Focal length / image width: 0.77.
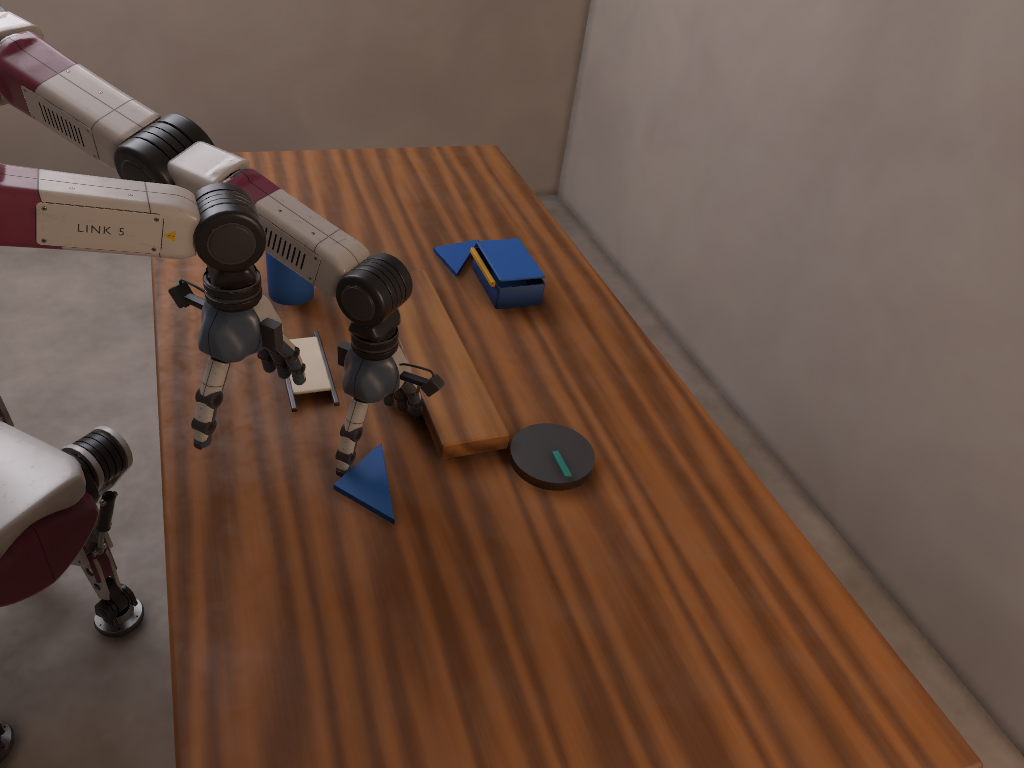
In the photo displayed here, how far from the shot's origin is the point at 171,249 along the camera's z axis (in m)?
0.785

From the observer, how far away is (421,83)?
304.5cm

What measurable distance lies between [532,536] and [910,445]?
4.197ft

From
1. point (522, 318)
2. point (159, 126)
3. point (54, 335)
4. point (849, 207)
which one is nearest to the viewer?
point (159, 126)

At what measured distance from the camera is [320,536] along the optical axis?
3.214ft

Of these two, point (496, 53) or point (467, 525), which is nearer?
point (467, 525)

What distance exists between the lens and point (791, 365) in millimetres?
2264

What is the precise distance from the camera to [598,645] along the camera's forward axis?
909 millimetres

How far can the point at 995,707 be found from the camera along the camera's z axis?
69.98 inches

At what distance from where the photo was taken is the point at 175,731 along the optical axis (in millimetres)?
780

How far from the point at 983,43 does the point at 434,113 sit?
2016 millimetres

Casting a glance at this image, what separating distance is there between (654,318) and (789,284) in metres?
0.711

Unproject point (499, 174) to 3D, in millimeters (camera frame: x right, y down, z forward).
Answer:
(-29, -482, 1841)

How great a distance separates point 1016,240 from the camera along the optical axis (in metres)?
1.592

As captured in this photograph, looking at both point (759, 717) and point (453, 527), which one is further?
point (453, 527)

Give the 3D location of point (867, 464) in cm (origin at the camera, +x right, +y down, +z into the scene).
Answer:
(90.8, 20.6, 204.2)

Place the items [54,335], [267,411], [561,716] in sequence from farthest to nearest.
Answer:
[54,335] → [267,411] → [561,716]

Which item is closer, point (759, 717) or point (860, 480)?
point (759, 717)

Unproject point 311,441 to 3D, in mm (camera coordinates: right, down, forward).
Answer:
(-277, 79, 1103)

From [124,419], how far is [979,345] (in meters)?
2.109

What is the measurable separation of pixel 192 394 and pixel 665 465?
68.8 cm

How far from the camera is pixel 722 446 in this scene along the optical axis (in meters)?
1.202

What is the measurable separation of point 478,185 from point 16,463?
104.7cm
